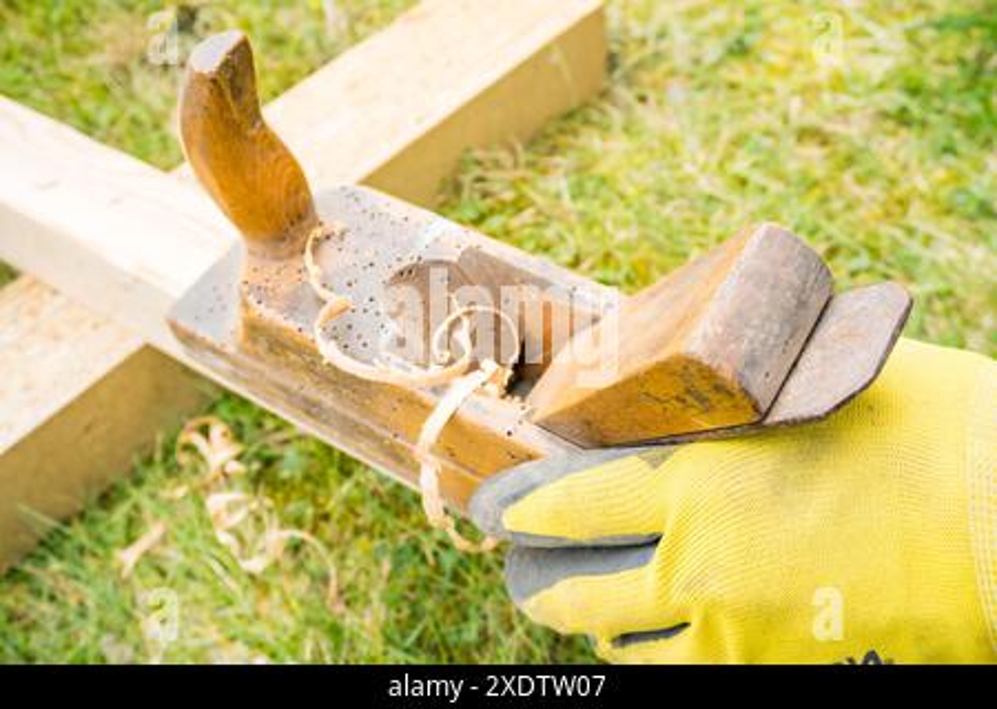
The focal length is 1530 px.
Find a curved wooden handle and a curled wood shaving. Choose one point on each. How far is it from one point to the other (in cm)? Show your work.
Curved wooden handle: at (242, 149), depth ≈ 51.0 cm
Curled wood shaving: at (422, 379), depth ≈ 50.0 cm
Offset in the image plane ≈ 9.7 cm
Depth offset = 51.0 − 50.0 = 1.0 cm
Straight-line distance = √(offset in the image plane² + depth offset²) = √(9.7² + 1.0²) = 9.8 cm
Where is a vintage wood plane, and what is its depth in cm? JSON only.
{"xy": [530, 317], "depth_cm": 52.1}
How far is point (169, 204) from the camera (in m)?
0.648
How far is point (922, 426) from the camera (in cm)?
44.9
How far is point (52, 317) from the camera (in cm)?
66.6
